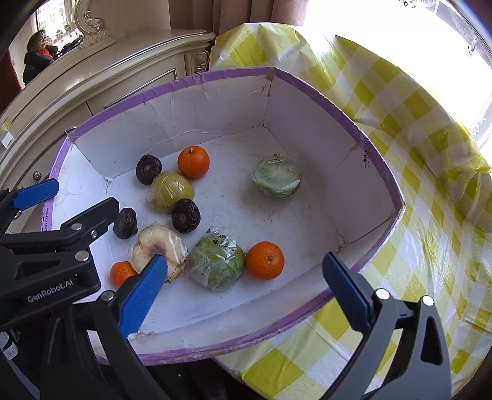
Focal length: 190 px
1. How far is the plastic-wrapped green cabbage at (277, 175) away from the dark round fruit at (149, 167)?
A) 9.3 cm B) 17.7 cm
B
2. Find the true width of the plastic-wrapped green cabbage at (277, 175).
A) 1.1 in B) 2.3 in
B
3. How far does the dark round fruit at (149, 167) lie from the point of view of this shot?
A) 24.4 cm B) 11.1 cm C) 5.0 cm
A
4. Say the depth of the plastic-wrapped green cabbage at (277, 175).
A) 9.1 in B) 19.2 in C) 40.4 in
A
